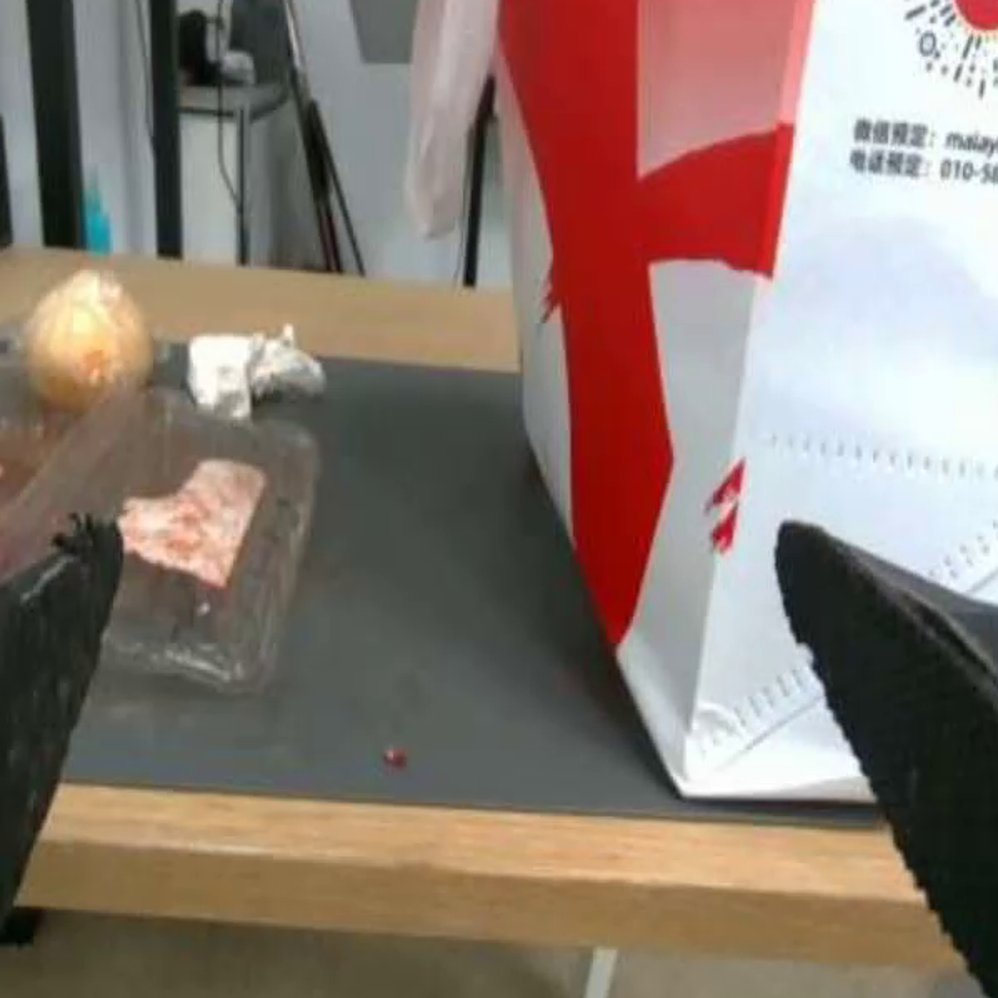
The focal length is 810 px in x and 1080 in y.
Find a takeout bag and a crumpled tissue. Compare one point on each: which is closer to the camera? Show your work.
Takeout bag: pixel (862, 335), depth ~ 22.3 cm
Crumpled tissue: pixel (254, 369), depth ~ 51.4 cm
Compare the depths: 22.3 < 51.4
Closer: takeout bag
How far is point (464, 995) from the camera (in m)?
1.13
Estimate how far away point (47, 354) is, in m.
0.47
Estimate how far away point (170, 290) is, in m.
0.77
